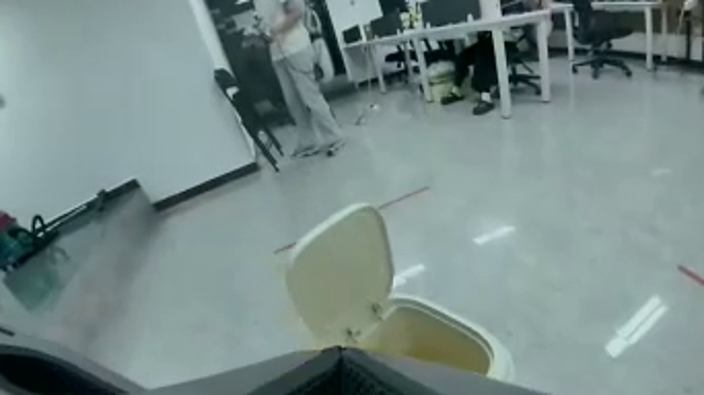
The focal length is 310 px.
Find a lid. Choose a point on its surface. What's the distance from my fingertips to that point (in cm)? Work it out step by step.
Where the fingertips would meet: pixel (327, 350), depth ≈ 10.7 cm
Lid: pixel (338, 274), depth ≈ 46.2 cm
Forward = object depth − fingertip depth = 46.2 − 10.7 = 35.5 cm
Right of the fingertips ≈ -0.5 cm
Down from the fingertips ≈ 5.3 cm
Distance = √(forward² + right² + down²) = √(35.5² + (-0.5)² + 5.3²) = 35.9 cm
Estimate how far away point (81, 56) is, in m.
1.89
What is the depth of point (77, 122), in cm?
207.6
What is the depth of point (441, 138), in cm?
209.1
